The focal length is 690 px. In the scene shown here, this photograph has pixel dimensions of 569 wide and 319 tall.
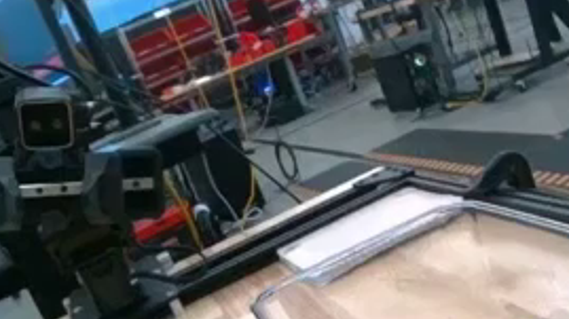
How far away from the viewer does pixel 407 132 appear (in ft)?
15.970

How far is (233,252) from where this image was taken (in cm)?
82.7

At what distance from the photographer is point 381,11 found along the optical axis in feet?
17.431

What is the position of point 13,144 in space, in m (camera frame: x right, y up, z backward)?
(-0.249, 0.013, -0.625)

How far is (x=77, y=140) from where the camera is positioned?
606 mm

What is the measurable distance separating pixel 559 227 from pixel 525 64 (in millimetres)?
4625

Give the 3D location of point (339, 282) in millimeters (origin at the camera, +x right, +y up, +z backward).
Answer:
(52, -119, -658)

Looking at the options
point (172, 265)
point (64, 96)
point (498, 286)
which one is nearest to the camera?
point (498, 286)

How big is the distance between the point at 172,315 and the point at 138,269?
3.56 inches

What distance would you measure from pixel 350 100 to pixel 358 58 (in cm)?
37.8

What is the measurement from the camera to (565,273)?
516 mm

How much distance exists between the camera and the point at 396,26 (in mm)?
5522

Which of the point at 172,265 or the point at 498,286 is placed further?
the point at 172,265

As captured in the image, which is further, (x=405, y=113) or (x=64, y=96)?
(x=405, y=113)

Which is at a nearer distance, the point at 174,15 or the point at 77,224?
the point at 77,224

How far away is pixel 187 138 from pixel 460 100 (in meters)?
4.108

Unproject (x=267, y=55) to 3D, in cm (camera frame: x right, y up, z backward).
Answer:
(-13.7, 76.1, -527.0)

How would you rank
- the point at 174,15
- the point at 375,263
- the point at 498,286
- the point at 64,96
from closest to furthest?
the point at 498,286, the point at 64,96, the point at 375,263, the point at 174,15

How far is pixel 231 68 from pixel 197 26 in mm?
410

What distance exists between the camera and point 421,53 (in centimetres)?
526.3

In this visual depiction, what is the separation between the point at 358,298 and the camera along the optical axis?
60.4cm

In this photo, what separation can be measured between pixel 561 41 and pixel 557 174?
2.254m

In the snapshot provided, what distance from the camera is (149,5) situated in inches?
205.55
